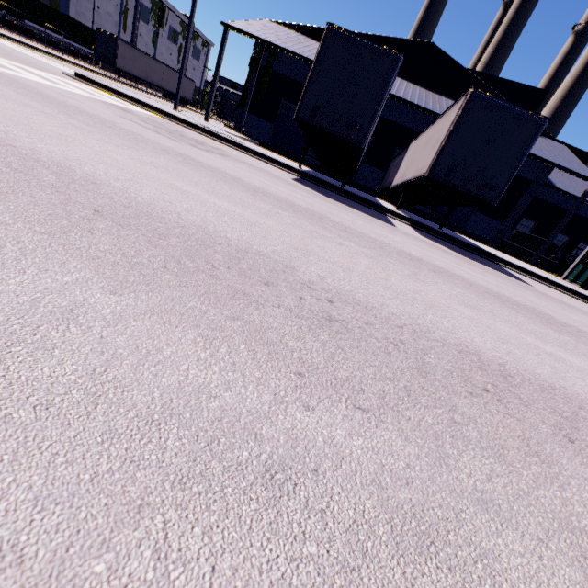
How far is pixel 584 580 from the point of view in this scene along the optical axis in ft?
3.62

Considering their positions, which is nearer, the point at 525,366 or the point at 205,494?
the point at 205,494

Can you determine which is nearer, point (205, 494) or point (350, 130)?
point (205, 494)

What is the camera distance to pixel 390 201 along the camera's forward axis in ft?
70.9

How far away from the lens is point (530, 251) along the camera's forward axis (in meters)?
20.2

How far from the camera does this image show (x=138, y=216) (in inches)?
97.5

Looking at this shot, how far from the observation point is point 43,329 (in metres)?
1.16

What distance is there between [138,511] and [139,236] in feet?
6.08

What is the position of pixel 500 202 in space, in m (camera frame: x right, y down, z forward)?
(16.50, -7.31, 23.52)

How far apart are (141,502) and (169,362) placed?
543 mm

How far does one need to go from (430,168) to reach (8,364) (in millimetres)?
11662

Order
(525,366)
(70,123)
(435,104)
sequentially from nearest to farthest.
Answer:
(525,366) < (70,123) < (435,104)

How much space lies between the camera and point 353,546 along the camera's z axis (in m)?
0.91

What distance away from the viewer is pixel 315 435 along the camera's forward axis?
1210mm

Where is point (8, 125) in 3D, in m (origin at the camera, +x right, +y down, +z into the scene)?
(-3.22, -1.91, 3.32)

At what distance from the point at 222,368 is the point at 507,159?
39.7 ft

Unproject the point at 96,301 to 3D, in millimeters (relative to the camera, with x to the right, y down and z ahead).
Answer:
(-946, 37, 1405)

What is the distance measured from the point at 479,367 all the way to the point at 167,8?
280 feet

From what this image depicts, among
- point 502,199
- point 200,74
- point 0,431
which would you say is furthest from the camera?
point 200,74

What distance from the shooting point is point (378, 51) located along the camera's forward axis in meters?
9.20

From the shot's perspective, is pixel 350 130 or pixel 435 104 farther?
pixel 435 104

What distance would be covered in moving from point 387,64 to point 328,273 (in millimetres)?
9713

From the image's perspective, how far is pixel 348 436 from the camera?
1.27m
